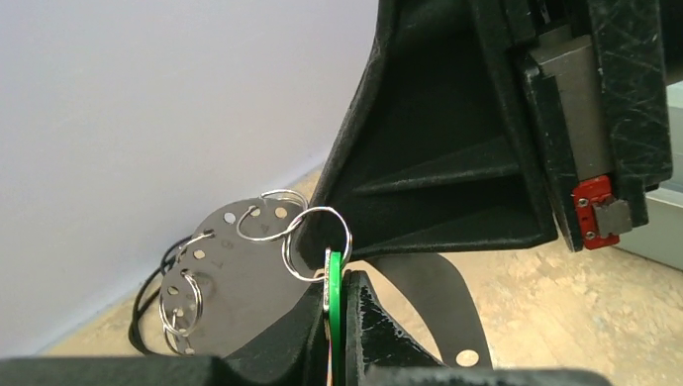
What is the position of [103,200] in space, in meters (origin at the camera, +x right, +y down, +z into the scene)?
(-0.325, 0.011, 0.598)

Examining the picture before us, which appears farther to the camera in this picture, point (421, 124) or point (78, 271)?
point (78, 271)

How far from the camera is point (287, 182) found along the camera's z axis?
781mm

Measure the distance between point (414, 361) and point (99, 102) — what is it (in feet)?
1.956

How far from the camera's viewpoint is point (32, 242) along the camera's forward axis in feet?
1.834

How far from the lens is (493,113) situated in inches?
4.12

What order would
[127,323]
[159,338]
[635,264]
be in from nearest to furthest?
[635,264] < [159,338] < [127,323]

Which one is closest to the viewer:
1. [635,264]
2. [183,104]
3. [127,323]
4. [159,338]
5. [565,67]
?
[565,67]

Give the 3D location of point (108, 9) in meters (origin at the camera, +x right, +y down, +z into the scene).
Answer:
(-0.280, -0.221, 0.534)

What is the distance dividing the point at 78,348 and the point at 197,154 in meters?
0.305

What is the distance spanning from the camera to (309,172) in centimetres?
78.7

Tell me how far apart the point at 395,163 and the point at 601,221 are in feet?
0.173

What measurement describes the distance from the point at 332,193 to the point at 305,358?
0.188 feet

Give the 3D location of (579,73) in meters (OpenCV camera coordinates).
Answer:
(0.044, -0.022, 0.077)

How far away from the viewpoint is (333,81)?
2.550 feet

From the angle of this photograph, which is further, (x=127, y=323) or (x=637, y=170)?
(x=127, y=323)

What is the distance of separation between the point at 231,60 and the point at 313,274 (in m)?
0.570

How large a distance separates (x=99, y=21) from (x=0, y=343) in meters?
0.433

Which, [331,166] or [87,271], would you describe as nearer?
[331,166]

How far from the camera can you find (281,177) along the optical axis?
0.770 metres

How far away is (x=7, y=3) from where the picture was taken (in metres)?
0.478

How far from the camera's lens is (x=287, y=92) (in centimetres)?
72.5

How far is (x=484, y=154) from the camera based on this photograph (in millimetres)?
106
